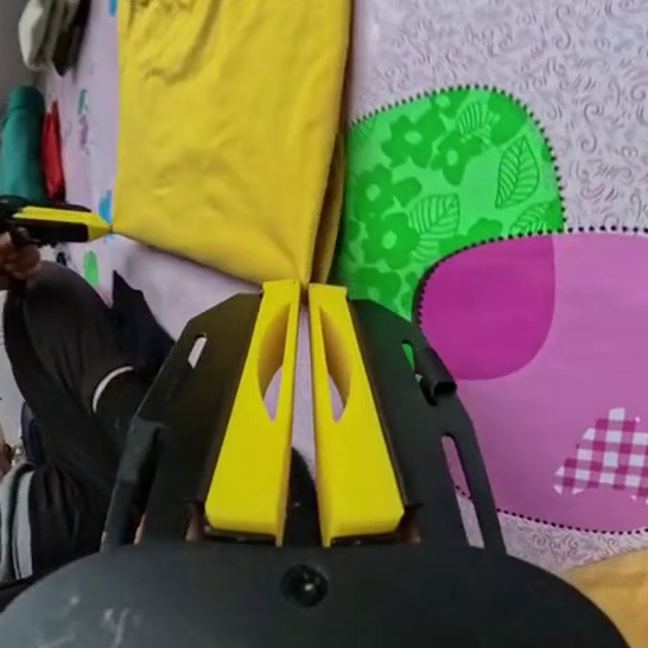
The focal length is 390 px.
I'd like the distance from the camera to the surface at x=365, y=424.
Estimated at 78 mm.
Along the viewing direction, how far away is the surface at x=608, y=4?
I'd estimate 88 mm.
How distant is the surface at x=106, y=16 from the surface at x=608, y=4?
They're about 701 mm apart.
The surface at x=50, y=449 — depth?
Approximately 486 mm.
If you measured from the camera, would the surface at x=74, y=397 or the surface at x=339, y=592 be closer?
The surface at x=339, y=592 is nearer.
